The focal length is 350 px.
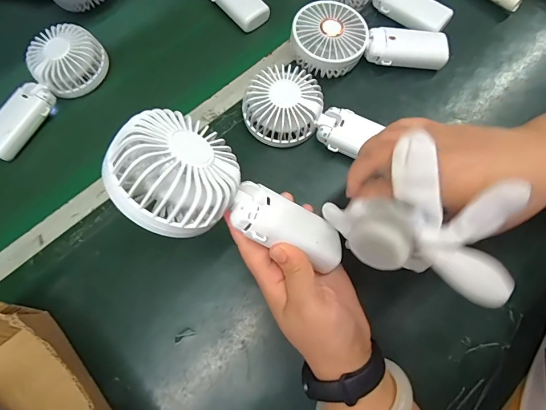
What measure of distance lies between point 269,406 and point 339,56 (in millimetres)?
360

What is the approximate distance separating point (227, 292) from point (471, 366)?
23.1 cm

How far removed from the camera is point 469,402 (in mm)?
329

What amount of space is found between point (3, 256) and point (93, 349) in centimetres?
14.2

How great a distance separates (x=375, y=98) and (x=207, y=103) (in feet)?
0.664

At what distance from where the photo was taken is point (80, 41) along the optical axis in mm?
409

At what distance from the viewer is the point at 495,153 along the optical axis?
236 millimetres

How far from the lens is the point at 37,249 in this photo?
1.194 ft

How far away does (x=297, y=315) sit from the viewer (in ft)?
0.810

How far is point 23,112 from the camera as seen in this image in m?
0.395

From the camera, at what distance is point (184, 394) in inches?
12.77

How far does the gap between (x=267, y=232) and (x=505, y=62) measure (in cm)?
39.3

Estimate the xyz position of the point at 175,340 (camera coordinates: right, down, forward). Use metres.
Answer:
(-0.091, 0.126, 0.339)

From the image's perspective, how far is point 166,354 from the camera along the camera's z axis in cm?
33.5

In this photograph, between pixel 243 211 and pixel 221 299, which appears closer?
pixel 243 211

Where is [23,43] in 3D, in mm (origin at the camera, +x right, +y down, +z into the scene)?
(-332, -216, 445)

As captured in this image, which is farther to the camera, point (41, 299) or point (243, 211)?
point (41, 299)

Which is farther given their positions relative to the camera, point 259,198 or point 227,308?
point 227,308

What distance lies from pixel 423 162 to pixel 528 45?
355mm

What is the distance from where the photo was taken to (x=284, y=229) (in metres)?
0.260

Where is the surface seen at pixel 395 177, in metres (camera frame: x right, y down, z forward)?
(0.082, -0.019, 0.236)

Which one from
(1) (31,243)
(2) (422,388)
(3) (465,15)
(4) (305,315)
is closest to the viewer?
(4) (305,315)

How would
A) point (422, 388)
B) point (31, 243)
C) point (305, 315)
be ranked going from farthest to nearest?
point (31, 243) → point (422, 388) → point (305, 315)
